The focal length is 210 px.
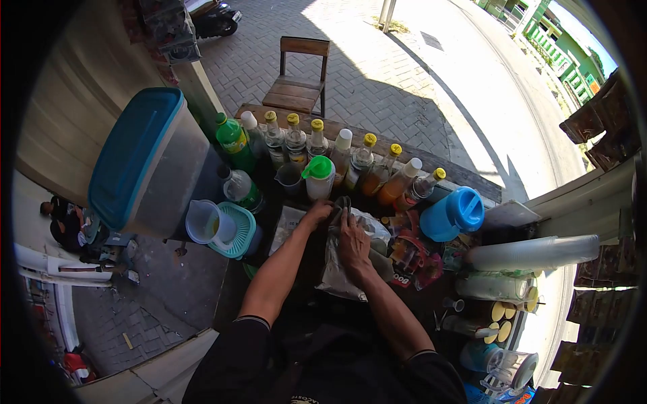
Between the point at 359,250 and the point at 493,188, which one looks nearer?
the point at 359,250

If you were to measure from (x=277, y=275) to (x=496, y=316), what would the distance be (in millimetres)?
742

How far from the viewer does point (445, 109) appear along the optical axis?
201.9 cm

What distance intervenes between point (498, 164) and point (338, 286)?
8.071 ft

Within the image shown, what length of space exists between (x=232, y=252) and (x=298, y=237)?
181mm

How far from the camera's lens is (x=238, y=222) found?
19.61 inches

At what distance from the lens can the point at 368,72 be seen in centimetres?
208.2

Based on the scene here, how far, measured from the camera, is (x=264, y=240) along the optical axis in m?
0.636

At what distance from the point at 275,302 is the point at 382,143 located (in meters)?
0.545

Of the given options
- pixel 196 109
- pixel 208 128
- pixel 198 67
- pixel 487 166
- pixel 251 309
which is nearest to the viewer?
pixel 251 309

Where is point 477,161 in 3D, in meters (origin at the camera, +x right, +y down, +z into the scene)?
(1.599, -0.465, 1.822)

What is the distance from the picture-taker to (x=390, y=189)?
60.7 centimetres

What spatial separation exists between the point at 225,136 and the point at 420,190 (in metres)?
0.541

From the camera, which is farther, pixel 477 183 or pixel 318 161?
pixel 477 183

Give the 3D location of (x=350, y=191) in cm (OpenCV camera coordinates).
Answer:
(6.3, -4.0, 68.1)

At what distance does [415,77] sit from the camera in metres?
2.099

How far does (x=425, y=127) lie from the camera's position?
6.279 ft

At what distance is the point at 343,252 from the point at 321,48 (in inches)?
42.61

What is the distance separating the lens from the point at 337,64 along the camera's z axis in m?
2.020

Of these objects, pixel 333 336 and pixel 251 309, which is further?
pixel 333 336

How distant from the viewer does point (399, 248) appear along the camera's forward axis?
25.31 inches

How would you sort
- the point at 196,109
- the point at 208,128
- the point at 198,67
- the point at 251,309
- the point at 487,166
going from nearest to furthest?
the point at 251,309 < the point at 198,67 < the point at 196,109 < the point at 208,128 < the point at 487,166

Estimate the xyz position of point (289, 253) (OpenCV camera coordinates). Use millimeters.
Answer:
(-89, 105, 433)
